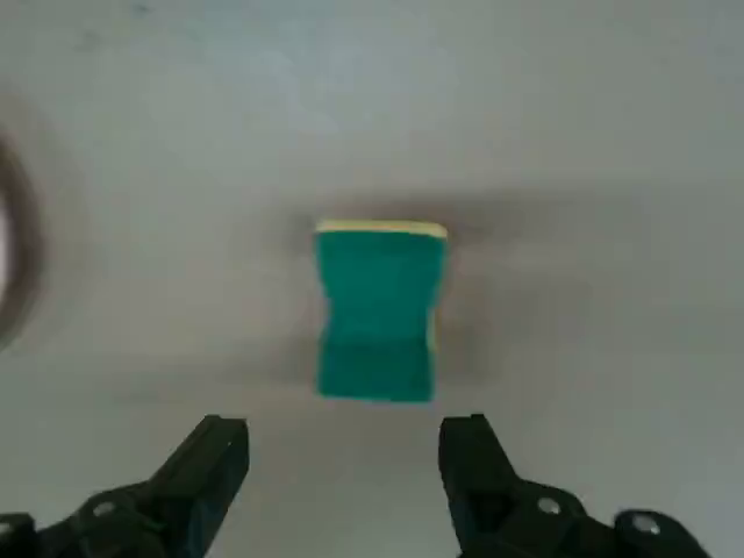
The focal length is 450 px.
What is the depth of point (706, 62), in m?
0.231
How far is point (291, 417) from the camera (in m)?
0.299
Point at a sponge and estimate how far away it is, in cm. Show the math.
Pixel: (380, 313)
Endpoints: (381, 221), (381, 400)
Span in the image = 400 - 221 = 179 px
Real span: about 10.2 cm
Depth = focal length * real span / span in the image = 450 * 10.2 / 179 = 25.6 cm
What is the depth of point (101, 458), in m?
0.315
